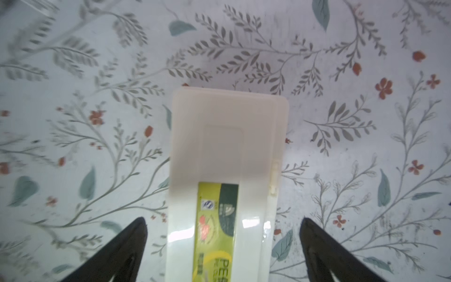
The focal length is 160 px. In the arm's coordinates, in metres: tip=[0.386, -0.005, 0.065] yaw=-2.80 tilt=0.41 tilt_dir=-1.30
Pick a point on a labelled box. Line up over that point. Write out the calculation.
Labelled box: at (226, 146)
Where the gripper would land: (223, 208)
Gap right in the picture: about 0.002 m
Gap up in the picture: about 0.044 m
Picture right, in the arm's axes = (cos(yaw), sin(yaw)) = (cos(-2.80), sin(-2.80)) = (-0.942, -0.335)
Picture up, in the arm's axes = (-sin(yaw), cos(yaw)) = (0.335, -0.942)
Move = gap right * picture right + gap up * picture up = 0.002 * (-0.942, -0.335) + 0.044 * (0.335, -0.942) = (0.013, -0.042) m
New position = tip + move = (0.386, -0.005) + (0.013, -0.042) = (0.399, -0.047) m
Distance to move = sqrt(0.013^2 + (-0.042)^2) = 0.044 m
Lined up already (within 0.02 m)? 0.044 >= 0.02, so no
